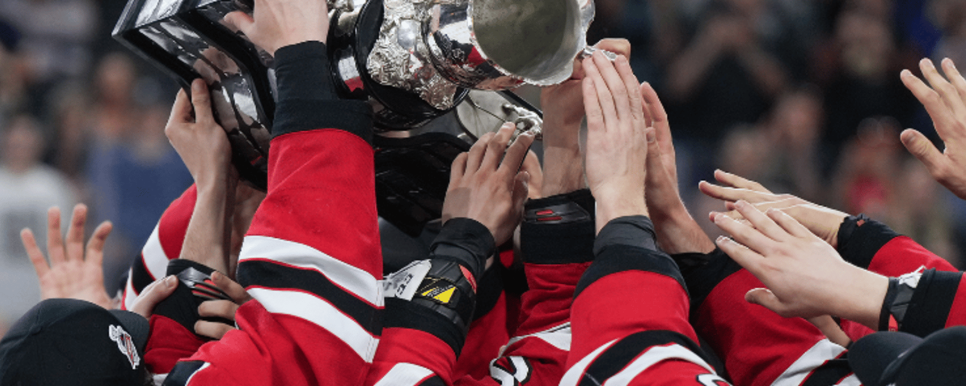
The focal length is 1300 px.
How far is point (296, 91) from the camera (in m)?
1.661
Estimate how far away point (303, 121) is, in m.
1.655
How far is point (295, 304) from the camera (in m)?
1.608
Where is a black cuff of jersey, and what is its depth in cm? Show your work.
Pixel: (628, 252)
Endpoints: (595, 256), (669, 256)
Size in the image = 669 − 595 = 74 px
Physical size ≈ 9.5 cm
Depth = focal length × physical size ÷ size in the image = 1300 × 9.5 ÷ 74 = 166.9 cm
